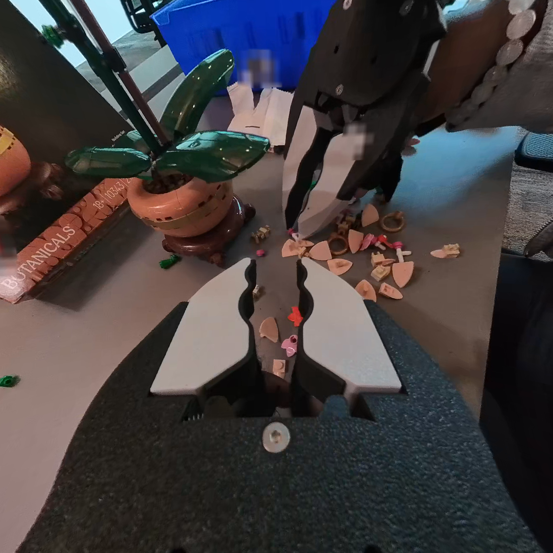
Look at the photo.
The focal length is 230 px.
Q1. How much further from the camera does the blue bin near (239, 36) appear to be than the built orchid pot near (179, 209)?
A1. approximately 14.9 centimeters

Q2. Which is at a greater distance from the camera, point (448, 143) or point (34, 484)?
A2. point (448, 143)

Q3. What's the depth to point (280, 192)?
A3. approximately 24.7 centimeters

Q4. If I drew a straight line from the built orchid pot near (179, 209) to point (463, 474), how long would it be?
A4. approximately 17.6 centimeters

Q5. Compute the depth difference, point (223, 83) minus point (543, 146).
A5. approximately -11.3 centimeters

